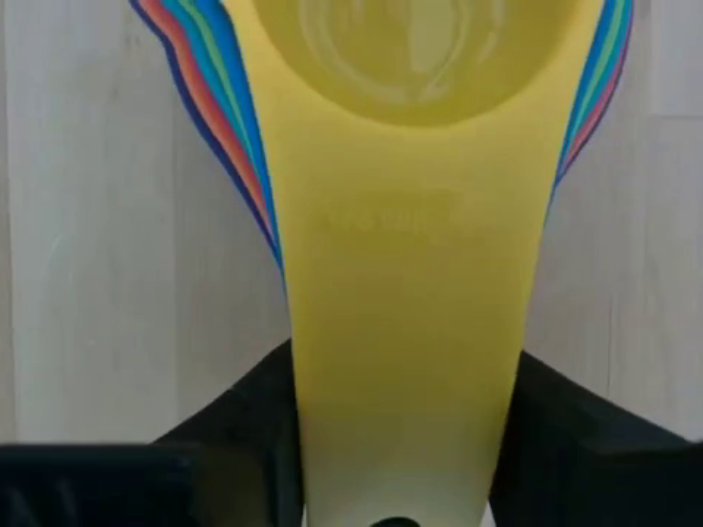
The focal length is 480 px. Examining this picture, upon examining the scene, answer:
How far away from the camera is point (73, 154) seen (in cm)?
13.0

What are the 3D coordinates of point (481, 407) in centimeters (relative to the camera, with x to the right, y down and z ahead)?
(2.1, 2.3, 7.6)

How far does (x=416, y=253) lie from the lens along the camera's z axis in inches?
2.66

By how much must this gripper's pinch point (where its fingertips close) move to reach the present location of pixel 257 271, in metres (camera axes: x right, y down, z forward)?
(-0.033, -0.016, 0.025)

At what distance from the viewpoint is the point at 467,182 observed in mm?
66

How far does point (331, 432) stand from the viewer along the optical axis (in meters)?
0.076

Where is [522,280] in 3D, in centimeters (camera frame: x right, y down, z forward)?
(2.5, 0.3, 7.1)

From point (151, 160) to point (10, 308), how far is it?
2.28 inches

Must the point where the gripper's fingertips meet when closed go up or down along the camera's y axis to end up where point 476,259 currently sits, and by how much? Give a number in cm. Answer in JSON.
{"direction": "up", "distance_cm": 1.9}

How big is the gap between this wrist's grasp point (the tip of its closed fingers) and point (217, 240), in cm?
5.7

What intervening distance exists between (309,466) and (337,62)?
63 mm

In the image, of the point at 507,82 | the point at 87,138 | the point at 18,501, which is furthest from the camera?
the point at 87,138

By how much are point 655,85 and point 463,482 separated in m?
0.131

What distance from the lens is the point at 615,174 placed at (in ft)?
0.469

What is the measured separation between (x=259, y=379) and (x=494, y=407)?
3.8cm

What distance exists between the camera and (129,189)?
0.131m

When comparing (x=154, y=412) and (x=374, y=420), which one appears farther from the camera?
(x=154, y=412)

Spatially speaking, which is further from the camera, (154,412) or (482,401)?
(154,412)

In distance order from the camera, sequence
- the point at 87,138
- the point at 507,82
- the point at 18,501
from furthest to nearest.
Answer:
the point at 87,138, the point at 507,82, the point at 18,501

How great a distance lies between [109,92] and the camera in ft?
0.428

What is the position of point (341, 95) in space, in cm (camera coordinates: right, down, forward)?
(-0.1, -2.2, 6.3)

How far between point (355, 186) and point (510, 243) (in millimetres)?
24

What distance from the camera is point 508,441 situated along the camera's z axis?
7.6 centimetres

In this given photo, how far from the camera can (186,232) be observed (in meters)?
0.133

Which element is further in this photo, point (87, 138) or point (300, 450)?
point (87, 138)

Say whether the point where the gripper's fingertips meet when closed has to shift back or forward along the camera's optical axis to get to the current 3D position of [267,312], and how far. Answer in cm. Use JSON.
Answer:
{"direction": "forward", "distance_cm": 2.6}

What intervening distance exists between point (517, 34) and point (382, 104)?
0.021 meters
